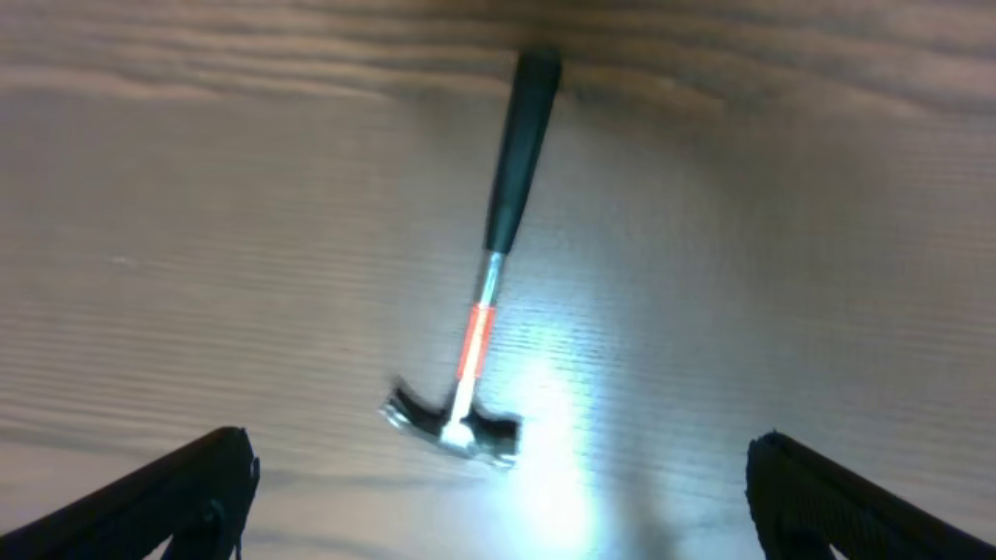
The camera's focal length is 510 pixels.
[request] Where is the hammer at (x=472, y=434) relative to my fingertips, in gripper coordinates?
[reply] Left: 1.3 cm, down: 9.6 cm, forward: 11.0 cm
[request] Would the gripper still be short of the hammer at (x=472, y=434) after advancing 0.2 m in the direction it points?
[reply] No
